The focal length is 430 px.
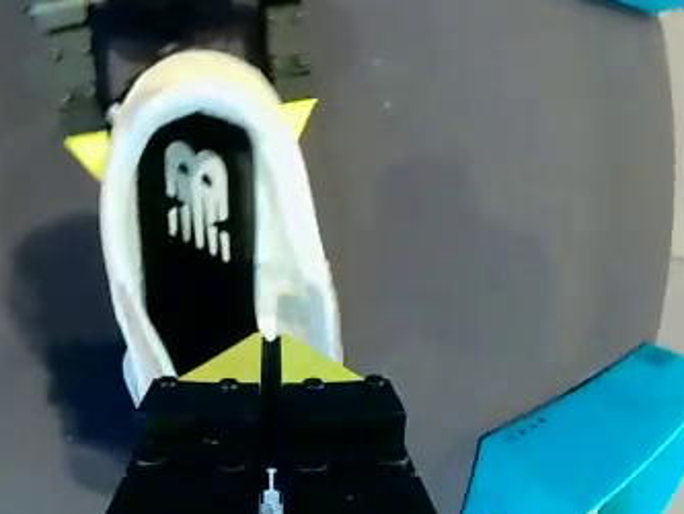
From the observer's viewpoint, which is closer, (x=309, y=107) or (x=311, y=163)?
(x=309, y=107)

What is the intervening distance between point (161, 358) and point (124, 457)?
17.2cm

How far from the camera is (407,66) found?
0.263 meters

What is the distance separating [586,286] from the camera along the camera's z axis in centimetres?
38.3

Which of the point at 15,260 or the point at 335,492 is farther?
the point at 15,260

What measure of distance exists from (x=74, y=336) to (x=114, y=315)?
1.20 inches

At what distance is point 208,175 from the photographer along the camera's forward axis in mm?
196

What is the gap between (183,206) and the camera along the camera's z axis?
0.194m

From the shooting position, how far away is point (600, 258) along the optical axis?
1.260ft

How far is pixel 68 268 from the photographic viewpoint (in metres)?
0.216

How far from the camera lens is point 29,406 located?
224mm

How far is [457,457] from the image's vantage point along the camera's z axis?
1.209 ft

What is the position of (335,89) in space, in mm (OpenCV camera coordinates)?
(-2, -101, 249)

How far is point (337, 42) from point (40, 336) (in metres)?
0.262

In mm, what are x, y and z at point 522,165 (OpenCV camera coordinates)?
(145, -66, 317)

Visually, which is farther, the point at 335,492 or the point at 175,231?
the point at 175,231

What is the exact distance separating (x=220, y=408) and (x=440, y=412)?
11.93 inches
